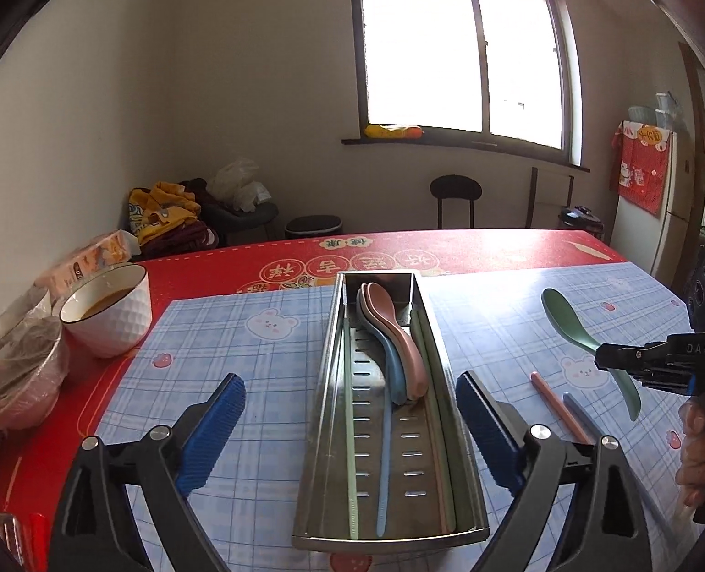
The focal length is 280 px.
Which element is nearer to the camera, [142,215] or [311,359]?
[311,359]

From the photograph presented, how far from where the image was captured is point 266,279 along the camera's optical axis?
415 millimetres

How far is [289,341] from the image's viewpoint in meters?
0.286

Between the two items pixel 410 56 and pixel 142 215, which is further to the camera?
pixel 410 56

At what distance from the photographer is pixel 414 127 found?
1079mm

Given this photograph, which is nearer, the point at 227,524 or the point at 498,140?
the point at 227,524

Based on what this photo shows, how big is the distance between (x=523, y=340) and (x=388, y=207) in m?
1.070

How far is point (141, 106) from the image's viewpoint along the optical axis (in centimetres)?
67.5

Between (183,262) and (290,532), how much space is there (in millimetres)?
530

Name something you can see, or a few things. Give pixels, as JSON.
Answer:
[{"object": "window", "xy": [461, 65]}]

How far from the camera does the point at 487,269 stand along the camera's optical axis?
16.38 inches

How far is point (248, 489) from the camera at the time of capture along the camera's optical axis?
0.476ft

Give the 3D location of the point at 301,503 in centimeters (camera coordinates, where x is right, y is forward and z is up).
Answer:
(-2.5, 10.9, -10.8)

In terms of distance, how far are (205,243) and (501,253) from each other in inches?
29.14

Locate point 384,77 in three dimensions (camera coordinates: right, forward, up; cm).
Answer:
(15.6, 108.3, 100.4)

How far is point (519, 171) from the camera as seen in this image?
122.1 cm

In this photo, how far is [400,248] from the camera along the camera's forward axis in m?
0.497

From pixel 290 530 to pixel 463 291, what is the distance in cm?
33.5
